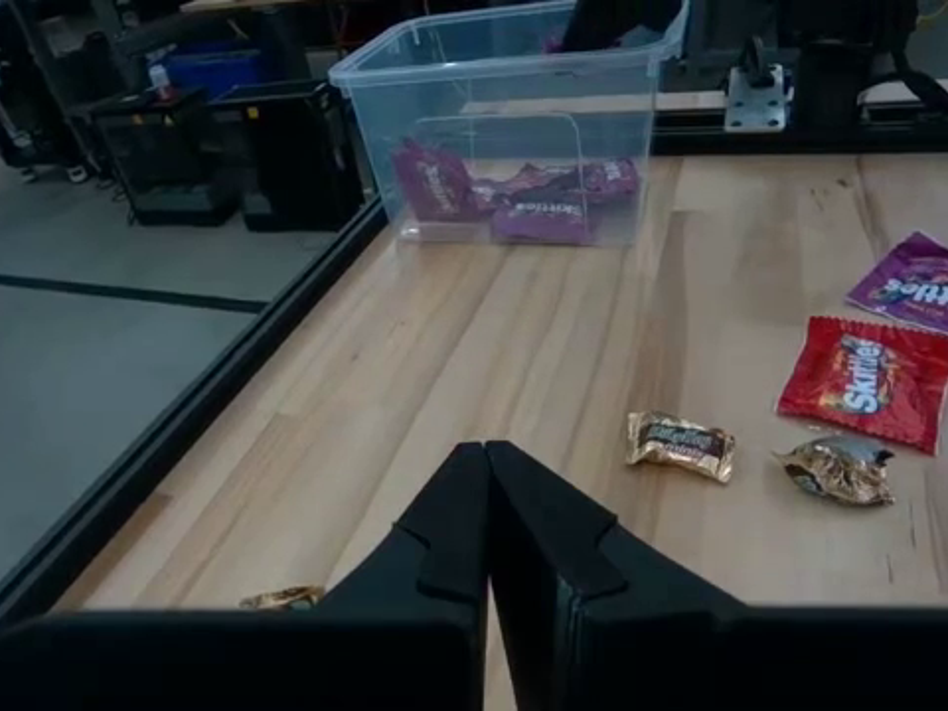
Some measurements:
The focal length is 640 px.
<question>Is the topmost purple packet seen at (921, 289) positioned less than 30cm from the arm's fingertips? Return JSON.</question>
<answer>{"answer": false}</answer>
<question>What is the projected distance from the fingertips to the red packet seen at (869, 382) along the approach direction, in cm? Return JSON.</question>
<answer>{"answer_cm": 21.1}</answer>
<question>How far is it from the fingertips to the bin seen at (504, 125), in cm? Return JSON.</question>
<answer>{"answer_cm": 41.1}</answer>
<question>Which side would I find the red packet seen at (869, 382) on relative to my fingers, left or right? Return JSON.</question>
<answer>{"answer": "right"}</answer>
